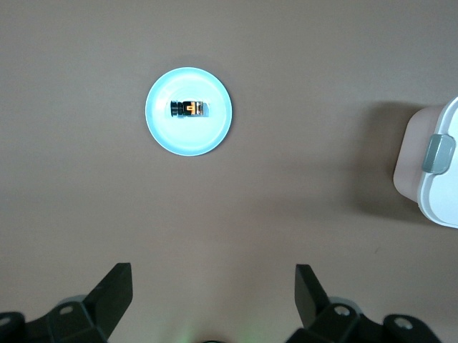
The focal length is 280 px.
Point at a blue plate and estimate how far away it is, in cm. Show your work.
Pixel: (187, 136)
Edge pixels: (188, 67), (188, 155)
Size in pixels = 155 - 67 = 88 px
True size ≈ 18.4 cm
Distance = focal length · true size / size in pixels = 280 · 18.4 / 88 = 58.5 cm
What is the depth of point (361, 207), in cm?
62.8
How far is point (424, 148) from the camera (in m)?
0.496
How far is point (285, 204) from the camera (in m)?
0.633
